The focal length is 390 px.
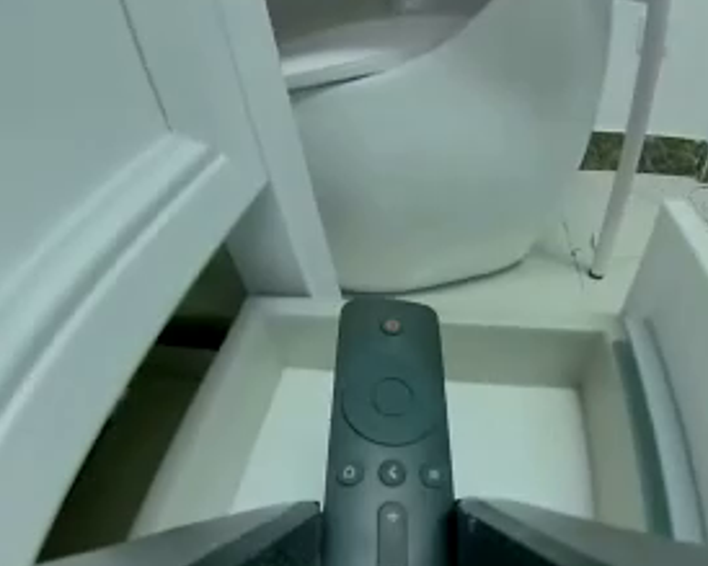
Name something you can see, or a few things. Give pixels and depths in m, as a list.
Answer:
- drawer (675,407): 0.130 m
- remote (388,513): 0.107 m

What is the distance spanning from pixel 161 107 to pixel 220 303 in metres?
0.170

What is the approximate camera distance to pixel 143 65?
0.116 meters

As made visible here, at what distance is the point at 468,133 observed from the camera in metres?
0.469

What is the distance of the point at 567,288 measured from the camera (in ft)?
2.076

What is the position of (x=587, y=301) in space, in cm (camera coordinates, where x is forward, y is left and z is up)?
(60.5, -40.0, -2.9)

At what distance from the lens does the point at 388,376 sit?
12.6cm

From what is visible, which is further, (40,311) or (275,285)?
(275,285)

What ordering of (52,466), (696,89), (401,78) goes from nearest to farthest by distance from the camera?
(52,466) → (401,78) → (696,89)

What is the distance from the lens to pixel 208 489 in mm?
191

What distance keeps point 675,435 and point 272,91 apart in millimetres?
251

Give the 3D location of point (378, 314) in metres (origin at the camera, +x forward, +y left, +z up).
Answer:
(0.137, -0.009, -0.011)

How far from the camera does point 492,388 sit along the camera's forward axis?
22.5 cm

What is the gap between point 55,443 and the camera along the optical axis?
83 mm

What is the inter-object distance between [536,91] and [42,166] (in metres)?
0.533

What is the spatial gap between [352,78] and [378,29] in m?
0.091

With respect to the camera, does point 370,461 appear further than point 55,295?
Yes

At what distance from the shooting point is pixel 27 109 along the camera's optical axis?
0.079 meters
